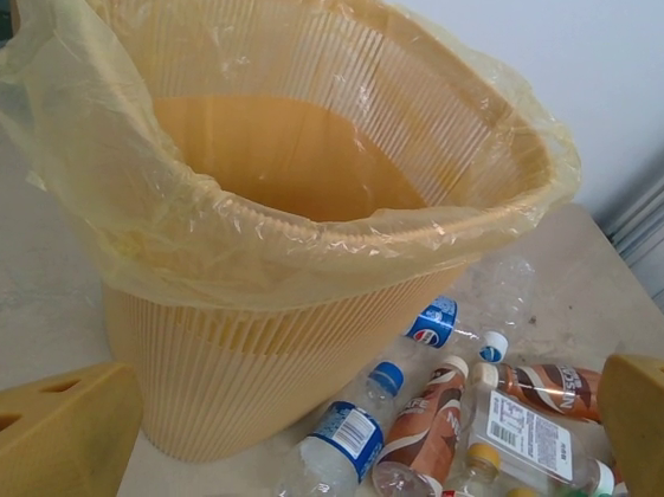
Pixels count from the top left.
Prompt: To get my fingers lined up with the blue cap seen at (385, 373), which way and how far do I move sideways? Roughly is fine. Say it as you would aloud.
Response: two centimetres to the right

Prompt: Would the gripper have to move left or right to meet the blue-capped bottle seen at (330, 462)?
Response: left

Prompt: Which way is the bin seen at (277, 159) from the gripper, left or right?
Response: left

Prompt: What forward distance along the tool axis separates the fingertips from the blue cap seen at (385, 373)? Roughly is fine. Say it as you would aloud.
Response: twenty-six centimetres

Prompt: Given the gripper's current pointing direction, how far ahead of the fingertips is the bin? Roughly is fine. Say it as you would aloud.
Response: thirty-five centimetres

